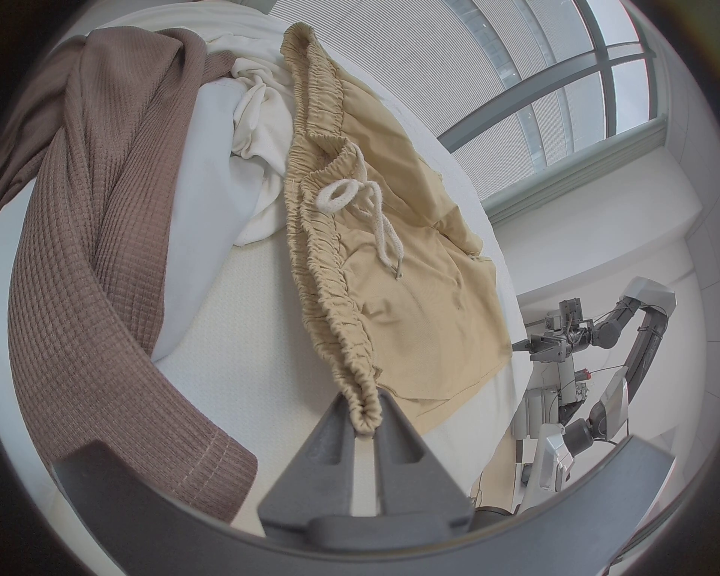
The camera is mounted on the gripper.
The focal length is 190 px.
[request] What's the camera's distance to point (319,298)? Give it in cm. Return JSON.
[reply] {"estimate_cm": 9.0}
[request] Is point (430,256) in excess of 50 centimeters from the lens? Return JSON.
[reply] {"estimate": false}
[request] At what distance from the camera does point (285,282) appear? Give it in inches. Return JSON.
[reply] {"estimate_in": 4.4}
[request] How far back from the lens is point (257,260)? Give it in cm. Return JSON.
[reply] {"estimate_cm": 10.4}
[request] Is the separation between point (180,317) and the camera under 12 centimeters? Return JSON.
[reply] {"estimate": true}
